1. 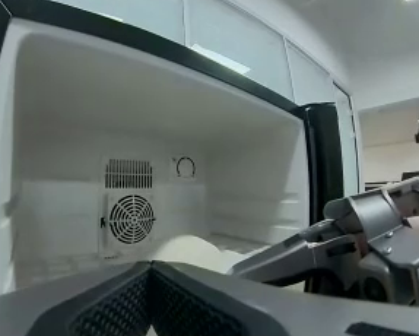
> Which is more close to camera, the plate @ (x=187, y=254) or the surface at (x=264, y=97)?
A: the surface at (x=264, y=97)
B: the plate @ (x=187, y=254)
B
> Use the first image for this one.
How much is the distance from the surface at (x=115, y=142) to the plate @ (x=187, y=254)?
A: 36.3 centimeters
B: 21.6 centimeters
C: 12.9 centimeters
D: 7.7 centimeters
B
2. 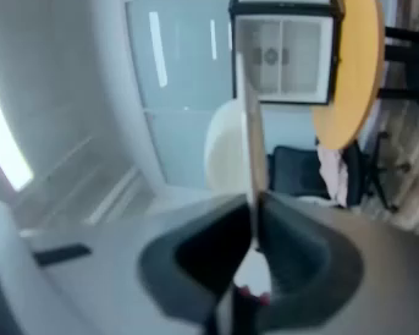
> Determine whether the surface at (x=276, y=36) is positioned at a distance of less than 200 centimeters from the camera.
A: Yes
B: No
A
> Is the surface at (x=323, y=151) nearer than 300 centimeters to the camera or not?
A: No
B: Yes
B
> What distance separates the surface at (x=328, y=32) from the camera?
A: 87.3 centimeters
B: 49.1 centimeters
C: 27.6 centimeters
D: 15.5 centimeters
B
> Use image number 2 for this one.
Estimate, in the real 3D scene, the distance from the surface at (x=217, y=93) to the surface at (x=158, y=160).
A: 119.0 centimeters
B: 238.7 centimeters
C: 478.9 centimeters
A
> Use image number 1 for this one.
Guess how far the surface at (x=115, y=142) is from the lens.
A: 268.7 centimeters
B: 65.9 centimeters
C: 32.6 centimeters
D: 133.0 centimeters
C
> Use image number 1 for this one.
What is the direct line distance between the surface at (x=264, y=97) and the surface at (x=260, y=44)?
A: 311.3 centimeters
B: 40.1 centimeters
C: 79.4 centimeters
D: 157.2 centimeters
D
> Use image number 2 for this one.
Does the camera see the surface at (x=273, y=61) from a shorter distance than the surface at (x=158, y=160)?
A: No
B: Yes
B
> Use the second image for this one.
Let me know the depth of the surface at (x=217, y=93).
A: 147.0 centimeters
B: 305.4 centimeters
A
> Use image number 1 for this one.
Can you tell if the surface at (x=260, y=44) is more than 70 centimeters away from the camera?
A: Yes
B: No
A
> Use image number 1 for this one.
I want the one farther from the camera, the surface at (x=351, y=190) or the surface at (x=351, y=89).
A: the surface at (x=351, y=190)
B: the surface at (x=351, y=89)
B
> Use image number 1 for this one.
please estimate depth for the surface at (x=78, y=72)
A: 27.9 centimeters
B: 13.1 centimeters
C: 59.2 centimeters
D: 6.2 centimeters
B
